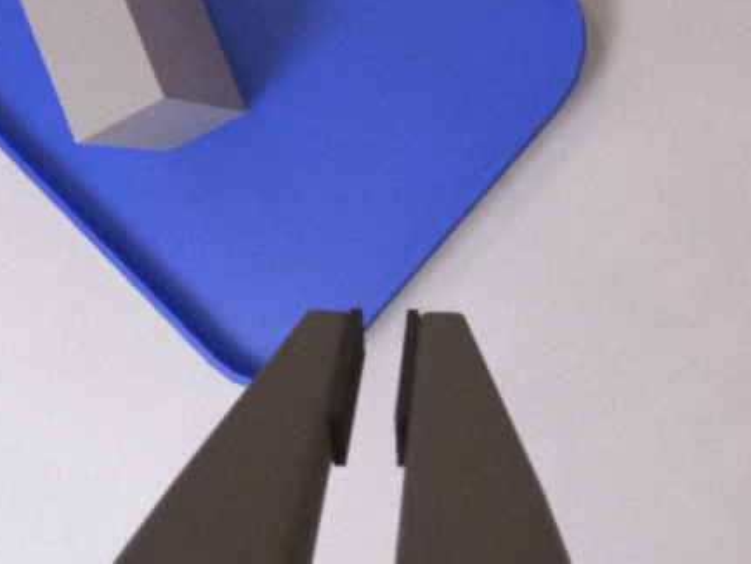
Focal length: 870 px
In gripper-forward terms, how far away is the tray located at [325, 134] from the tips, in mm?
Something like 248 millimeters.
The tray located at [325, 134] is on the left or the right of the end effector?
My answer: left.
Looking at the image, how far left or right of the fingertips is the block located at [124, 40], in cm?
11.6 centimeters left.
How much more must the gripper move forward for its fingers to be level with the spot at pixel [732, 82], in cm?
22.6 centimeters more.
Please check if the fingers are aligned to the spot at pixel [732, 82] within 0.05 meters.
no
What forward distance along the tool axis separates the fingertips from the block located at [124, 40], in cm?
Around 22.2 centimeters to go.
